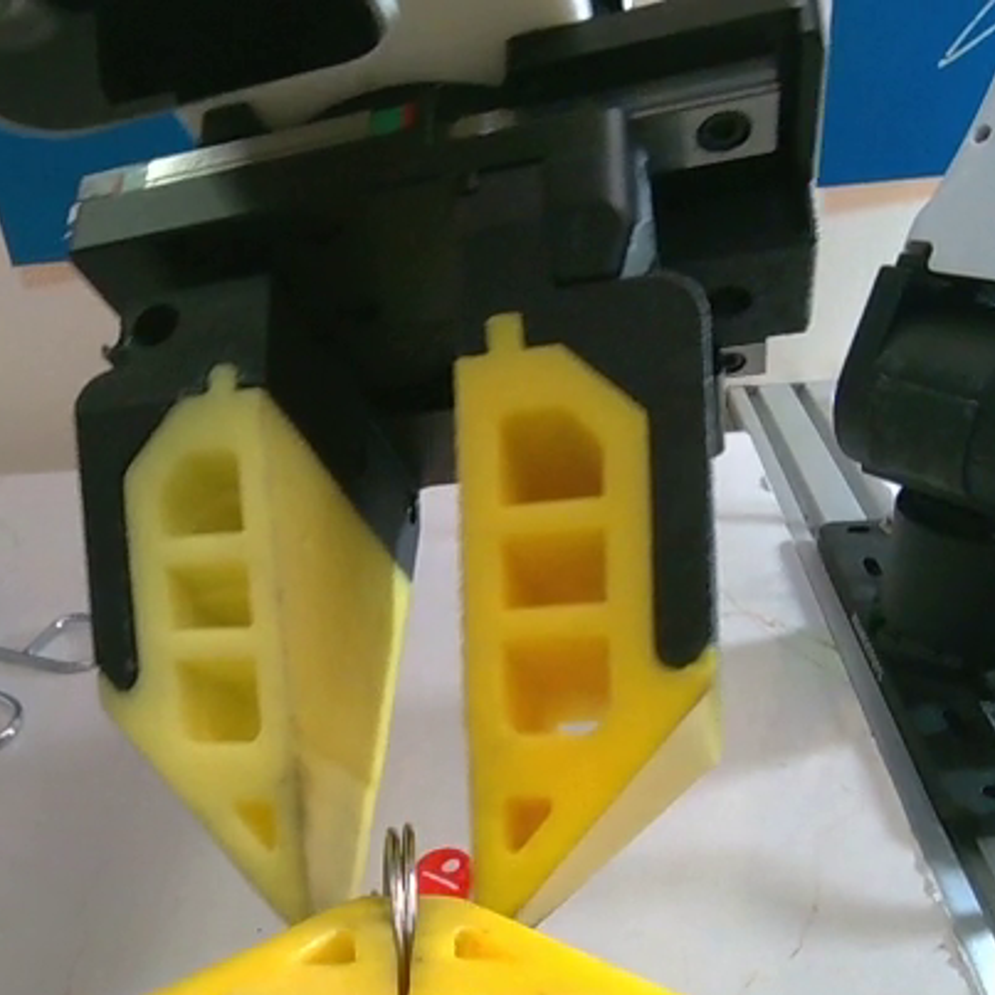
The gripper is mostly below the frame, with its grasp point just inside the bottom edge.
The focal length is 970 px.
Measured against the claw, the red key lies right.
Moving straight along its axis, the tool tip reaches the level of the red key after 6.7 inches.
